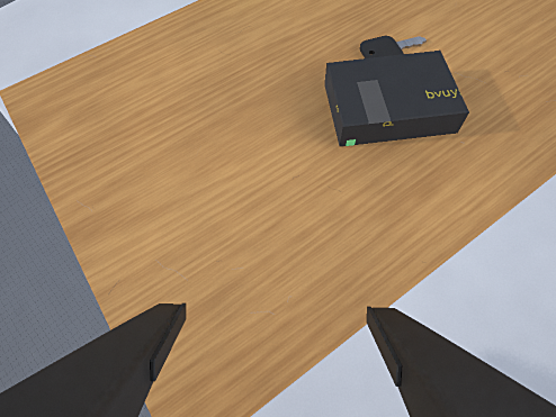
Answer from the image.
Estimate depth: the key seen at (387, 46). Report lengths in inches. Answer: Maybe 10.6 inches.
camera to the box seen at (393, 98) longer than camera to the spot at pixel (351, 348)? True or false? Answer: True
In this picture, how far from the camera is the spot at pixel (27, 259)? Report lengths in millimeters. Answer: Somewhere near 1228 millimeters.
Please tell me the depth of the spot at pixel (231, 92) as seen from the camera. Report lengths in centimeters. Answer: About 25.9 centimeters.
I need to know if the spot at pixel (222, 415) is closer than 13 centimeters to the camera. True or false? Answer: False
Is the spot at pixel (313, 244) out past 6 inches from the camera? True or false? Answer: True
